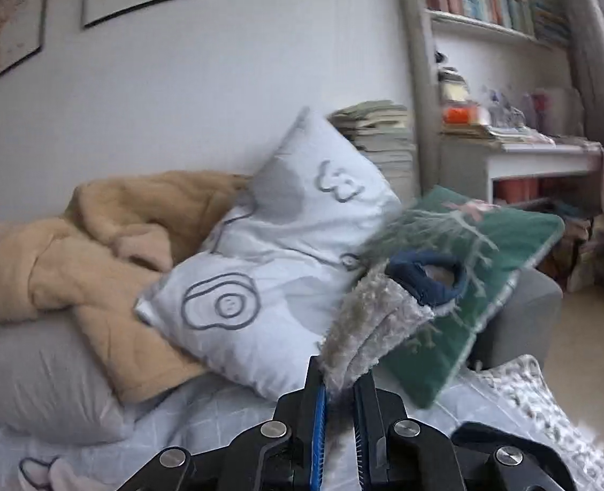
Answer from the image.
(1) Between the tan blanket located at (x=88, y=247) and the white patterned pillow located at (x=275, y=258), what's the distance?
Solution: ~392 millimeters
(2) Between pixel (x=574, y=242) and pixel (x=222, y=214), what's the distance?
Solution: ~1402 millimeters
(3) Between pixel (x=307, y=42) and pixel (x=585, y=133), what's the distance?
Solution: ~1376 millimeters
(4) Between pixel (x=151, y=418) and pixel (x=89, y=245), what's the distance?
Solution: ~359 millimeters
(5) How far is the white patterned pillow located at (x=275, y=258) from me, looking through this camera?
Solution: I'd estimate 655 millimeters.
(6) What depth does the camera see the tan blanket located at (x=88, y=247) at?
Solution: 562 millimeters, roughly.
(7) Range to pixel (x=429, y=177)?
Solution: Its depth is about 1067 millimeters.
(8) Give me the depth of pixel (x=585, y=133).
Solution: Estimated at 1108 millimeters.
